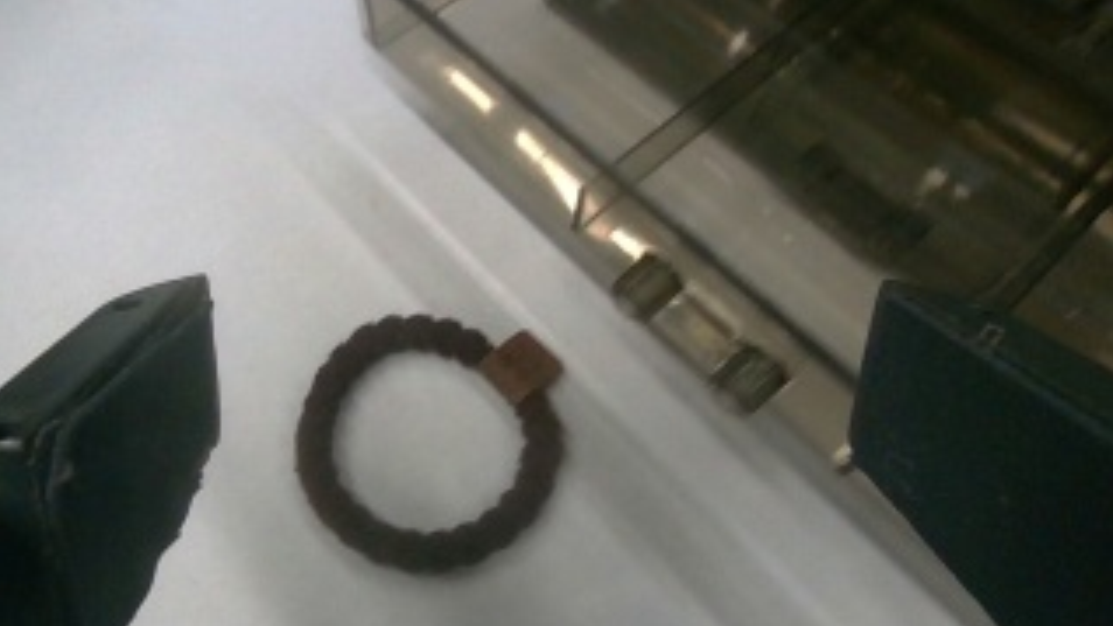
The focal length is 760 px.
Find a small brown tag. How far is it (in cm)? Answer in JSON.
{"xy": [523, 365], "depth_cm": 18.1}
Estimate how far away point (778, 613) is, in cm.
16.0
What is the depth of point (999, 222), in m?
0.172
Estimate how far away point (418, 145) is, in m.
0.220
